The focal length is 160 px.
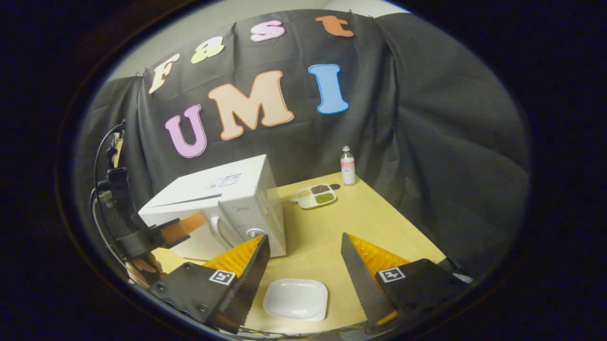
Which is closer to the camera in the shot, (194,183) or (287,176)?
(194,183)

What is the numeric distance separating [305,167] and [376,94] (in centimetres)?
57.5

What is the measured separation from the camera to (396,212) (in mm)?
394

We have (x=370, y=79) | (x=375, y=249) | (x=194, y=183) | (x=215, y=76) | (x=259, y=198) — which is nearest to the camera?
(x=375, y=249)

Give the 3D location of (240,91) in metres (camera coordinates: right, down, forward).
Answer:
(-0.280, -0.424, 0.533)

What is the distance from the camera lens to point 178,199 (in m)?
0.266

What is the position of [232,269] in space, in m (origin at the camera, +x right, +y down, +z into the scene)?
(-0.048, 0.073, 0.074)

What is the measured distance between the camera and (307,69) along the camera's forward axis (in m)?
0.524

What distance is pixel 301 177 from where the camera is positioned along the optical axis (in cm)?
74.7

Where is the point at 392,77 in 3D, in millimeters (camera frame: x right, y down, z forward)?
(484, -598, 530)

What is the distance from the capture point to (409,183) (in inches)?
28.82

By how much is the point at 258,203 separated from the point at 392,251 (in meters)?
0.339

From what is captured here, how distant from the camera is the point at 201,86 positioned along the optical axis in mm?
483

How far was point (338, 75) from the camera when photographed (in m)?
0.549

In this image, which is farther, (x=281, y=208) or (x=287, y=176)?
(x=287, y=176)

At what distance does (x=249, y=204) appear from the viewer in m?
0.258

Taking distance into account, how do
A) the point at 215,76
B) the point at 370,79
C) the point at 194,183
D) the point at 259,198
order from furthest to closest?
1. the point at 370,79
2. the point at 215,76
3. the point at 194,183
4. the point at 259,198

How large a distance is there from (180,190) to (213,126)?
0.410 metres

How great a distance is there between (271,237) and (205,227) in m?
0.149

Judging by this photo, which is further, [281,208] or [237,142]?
[237,142]

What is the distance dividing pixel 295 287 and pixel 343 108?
777 mm

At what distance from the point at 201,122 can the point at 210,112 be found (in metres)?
0.073

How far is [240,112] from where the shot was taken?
0.576 metres
